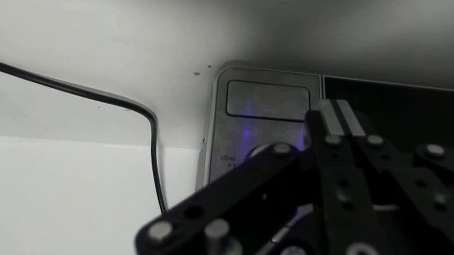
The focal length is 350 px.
### Give your best guess for how wide the rectangular button at pixel column 261, row 100 is.
2.5 cm

### What's your best estimate of how long the rectangular button at pixel column 261, row 100 is?
5.9 cm

